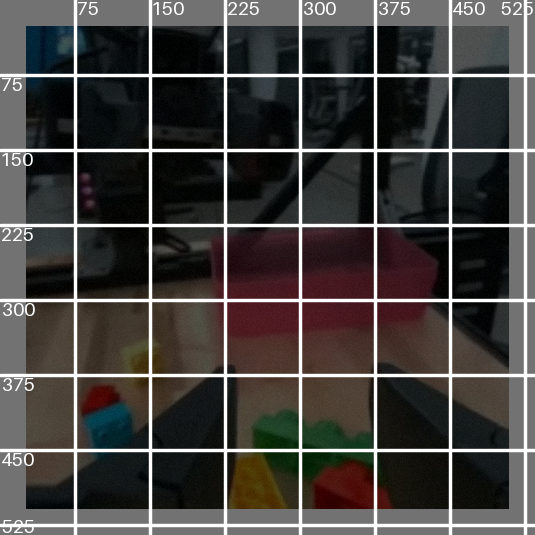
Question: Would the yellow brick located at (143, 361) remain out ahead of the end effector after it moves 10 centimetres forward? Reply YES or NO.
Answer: YES

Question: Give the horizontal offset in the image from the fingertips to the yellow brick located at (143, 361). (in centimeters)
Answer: left: 12.4

